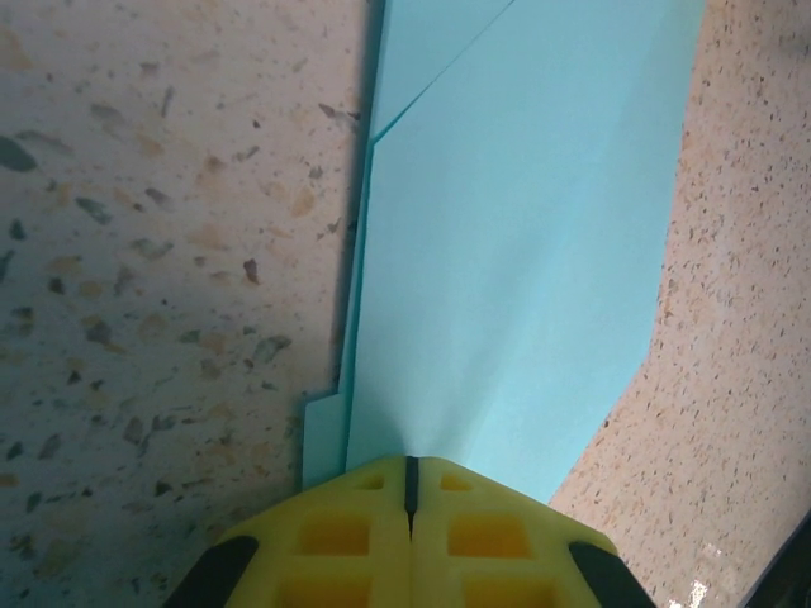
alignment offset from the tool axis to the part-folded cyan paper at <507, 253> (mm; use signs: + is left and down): -18, -37
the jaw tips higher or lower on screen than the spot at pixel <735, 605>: higher
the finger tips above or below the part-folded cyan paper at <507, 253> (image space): below
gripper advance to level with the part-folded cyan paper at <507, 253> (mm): 24
